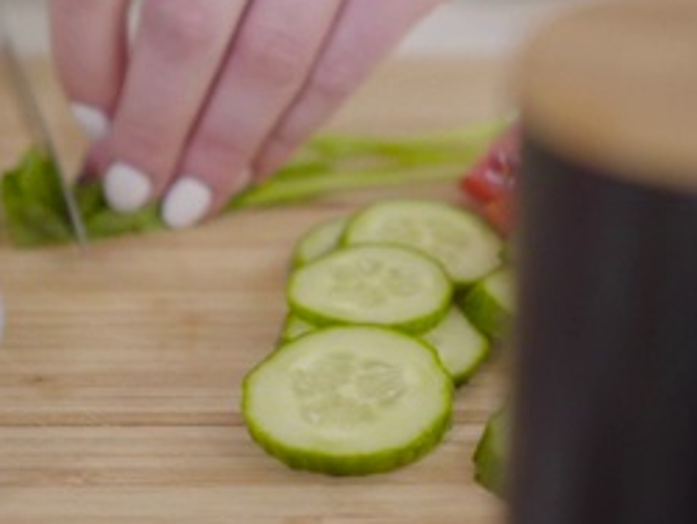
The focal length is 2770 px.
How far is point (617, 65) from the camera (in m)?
0.53
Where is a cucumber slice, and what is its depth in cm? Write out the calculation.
Pixel: (347, 402)
Endpoints: (241, 408), (450, 394)
Apparent span = √((450 - 241)² + (408 - 394)²) = 209 px
Physical span ≈ 5.3 cm
Depth = focal length × physical span / apparent span = 2770 × 5.3 / 209 = 70.2 cm
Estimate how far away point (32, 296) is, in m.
0.78
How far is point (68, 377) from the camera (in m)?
0.73
